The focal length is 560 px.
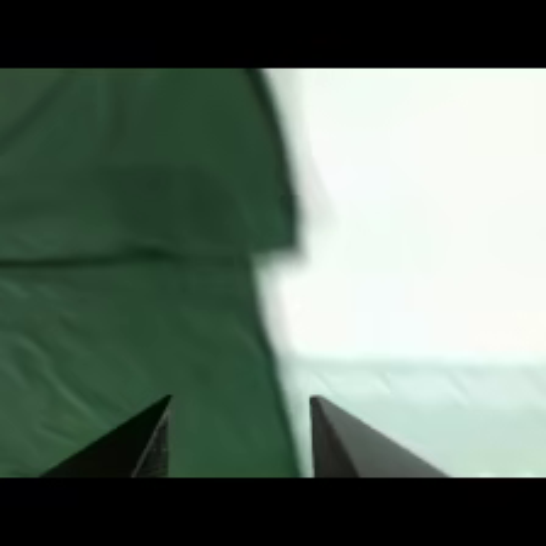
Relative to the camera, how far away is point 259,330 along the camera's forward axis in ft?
1.071

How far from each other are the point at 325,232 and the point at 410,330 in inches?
2.58

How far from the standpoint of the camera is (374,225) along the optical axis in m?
0.265

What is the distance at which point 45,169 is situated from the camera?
34.8 cm

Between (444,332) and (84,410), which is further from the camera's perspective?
(84,410)

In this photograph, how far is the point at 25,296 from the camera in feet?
1.349

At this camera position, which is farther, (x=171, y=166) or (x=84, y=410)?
(x=84, y=410)

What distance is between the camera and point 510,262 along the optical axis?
244 millimetres

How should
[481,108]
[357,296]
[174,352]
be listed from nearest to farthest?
1. [481,108]
2. [357,296]
3. [174,352]

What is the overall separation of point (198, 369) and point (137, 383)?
59 mm

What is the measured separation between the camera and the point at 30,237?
38.1cm

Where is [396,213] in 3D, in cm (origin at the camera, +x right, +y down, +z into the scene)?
(7.3, -4.2, 25.8)

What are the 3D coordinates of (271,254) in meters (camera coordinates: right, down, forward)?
(0.019, -0.026, 0.299)

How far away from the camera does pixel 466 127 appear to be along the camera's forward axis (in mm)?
228

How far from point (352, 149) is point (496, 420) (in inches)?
6.06

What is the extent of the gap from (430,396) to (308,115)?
0.512 feet

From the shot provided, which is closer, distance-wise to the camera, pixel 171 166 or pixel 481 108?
pixel 481 108

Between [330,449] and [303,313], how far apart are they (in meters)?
0.145

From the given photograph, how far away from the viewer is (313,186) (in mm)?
270

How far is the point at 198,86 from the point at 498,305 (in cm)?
17.7

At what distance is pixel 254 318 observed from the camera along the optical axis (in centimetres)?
32.4

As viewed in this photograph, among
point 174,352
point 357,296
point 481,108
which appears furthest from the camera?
point 174,352

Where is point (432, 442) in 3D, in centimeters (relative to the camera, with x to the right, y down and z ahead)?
(10.7, 7.6, 30.7)
